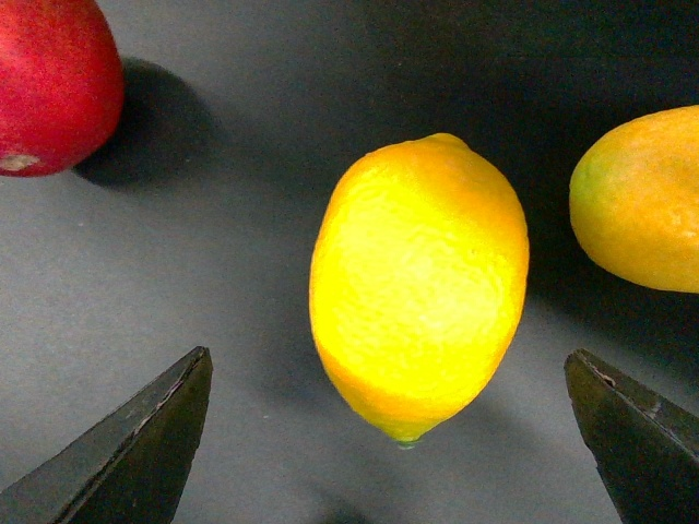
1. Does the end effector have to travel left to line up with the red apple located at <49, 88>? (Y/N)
Y
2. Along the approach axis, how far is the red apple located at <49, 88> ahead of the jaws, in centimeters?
7.2 cm
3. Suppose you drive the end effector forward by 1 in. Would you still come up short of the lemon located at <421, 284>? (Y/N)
N
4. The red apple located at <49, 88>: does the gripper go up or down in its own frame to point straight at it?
up
